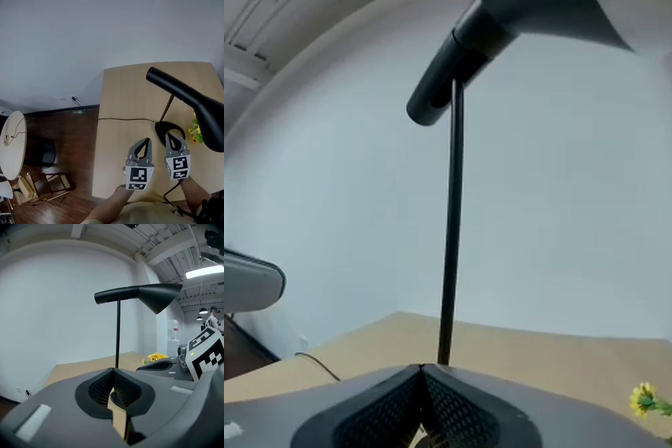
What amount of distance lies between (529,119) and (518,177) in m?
0.22

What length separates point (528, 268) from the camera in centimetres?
61.7

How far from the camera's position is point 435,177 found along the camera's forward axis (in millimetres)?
767

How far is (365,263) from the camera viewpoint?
0.83 meters

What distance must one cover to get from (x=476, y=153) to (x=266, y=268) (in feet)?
2.37

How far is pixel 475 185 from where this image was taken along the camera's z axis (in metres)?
0.71

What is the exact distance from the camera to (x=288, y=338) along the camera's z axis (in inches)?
40.53

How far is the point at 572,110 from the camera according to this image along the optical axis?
631 mm

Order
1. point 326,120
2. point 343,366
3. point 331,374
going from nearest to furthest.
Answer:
1. point 331,374
2. point 343,366
3. point 326,120

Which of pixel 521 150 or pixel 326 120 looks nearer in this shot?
pixel 521 150

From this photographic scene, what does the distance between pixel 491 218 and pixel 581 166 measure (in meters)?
0.33

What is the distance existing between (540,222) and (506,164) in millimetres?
220

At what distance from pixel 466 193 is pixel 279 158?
1427mm

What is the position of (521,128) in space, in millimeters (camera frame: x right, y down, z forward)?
(250, -327, 683)

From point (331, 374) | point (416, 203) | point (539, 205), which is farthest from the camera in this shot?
point (416, 203)

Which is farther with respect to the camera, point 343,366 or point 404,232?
point 404,232

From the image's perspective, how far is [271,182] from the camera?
1.24 m

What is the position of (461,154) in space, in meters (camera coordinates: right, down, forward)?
(0.012, -0.057, 0.171)

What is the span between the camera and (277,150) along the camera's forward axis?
1.24 m

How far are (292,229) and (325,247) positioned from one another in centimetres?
36.7

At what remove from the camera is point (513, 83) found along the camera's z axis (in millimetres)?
711

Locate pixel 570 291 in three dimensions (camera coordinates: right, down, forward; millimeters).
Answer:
(378, 191, 564)
